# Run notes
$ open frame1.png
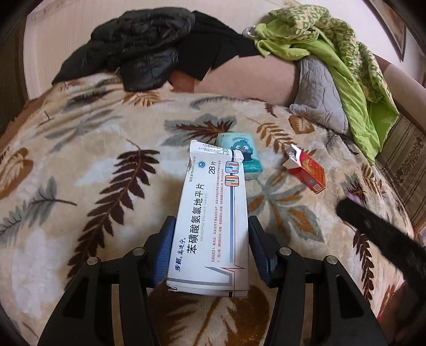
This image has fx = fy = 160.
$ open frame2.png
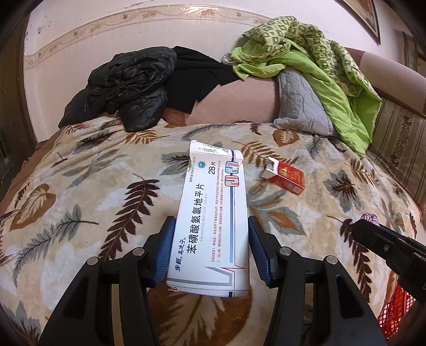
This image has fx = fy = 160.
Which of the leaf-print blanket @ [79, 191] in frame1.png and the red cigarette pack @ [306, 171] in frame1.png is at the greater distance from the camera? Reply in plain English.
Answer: Comparing the leaf-print blanket @ [79, 191] in frame1.png with the red cigarette pack @ [306, 171] in frame1.png, the object at greater depth is the red cigarette pack.
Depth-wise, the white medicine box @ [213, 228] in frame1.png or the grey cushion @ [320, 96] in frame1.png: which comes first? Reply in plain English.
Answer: Looking at the white medicine box @ [213, 228] in frame1.png and the grey cushion @ [320, 96] in frame1.png, what sits nearer the lens is the white medicine box.
